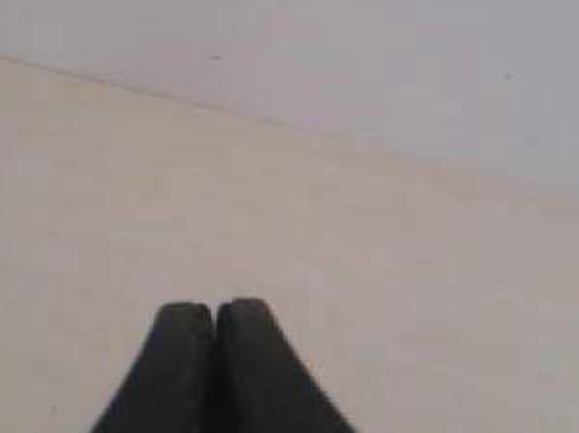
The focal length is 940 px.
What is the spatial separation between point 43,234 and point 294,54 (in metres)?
0.259

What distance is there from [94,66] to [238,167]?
0.163 metres

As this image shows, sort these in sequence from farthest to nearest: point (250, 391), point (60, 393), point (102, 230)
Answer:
point (102, 230) → point (60, 393) → point (250, 391)

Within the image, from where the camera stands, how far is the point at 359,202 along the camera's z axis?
2.131ft

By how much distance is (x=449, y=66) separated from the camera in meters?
0.688

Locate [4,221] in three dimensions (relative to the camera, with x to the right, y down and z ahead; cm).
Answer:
(-16.3, 0.3, 53.3)

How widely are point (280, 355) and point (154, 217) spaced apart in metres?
0.479

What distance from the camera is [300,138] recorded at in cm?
71.7

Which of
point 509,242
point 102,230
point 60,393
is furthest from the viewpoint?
point 509,242

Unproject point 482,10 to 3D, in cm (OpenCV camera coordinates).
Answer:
(13.4, -14.4, 66.4)

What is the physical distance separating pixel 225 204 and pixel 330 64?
15.9 cm

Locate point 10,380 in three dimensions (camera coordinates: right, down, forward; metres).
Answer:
(-0.126, 0.074, 0.428)

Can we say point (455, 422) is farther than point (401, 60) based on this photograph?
No

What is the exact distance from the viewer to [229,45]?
0.705 m

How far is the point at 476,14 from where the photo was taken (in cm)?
66.5

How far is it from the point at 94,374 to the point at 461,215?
0.311 m

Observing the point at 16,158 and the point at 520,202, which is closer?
the point at 16,158

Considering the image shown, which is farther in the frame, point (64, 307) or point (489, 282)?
point (489, 282)

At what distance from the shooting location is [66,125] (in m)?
0.655

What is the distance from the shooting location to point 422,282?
1.892 ft

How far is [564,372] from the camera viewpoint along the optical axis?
0.531m

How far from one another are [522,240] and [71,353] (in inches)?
12.94

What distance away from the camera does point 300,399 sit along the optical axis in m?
0.094
